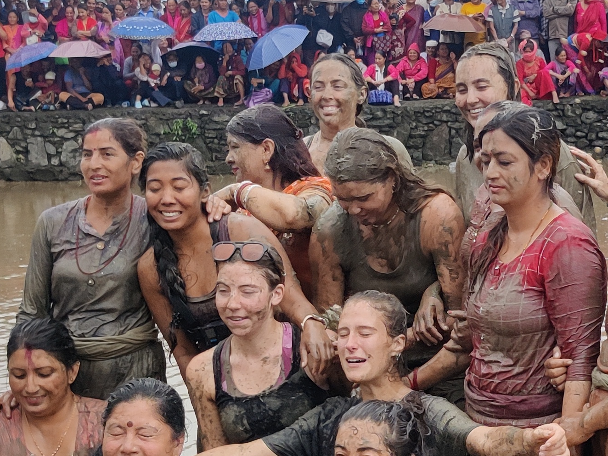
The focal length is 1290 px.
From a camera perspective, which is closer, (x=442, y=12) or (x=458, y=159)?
(x=458, y=159)

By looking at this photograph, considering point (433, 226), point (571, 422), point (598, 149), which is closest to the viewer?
point (571, 422)

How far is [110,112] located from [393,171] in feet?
42.6

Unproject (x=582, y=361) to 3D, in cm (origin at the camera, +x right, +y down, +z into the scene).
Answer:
(76, 37, 347)

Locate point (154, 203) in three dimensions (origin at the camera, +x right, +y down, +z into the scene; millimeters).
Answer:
(-500, -82, 4478)

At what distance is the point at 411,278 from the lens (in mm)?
4178

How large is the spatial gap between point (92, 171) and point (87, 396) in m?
0.80

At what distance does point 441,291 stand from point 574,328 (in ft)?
2.29

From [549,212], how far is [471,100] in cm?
98

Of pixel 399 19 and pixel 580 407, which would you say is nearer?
pixel 580 407

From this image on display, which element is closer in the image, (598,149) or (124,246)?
(124,246)

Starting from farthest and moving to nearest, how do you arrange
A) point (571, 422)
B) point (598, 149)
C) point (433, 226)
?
point (598, 149) > point (433, 226) > point (571, 422)

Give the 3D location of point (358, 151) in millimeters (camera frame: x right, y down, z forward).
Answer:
(169, -234, 3954)

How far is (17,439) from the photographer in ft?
14.2

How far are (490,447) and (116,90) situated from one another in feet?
47.4

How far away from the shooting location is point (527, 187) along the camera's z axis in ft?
11.5

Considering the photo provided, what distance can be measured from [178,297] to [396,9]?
13.0m

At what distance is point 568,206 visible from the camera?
396 cm

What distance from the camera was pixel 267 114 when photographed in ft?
15.7

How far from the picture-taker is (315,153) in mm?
5315

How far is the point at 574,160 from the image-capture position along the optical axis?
4.06m

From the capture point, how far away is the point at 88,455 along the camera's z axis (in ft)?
13.7

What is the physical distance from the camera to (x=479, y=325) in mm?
3617
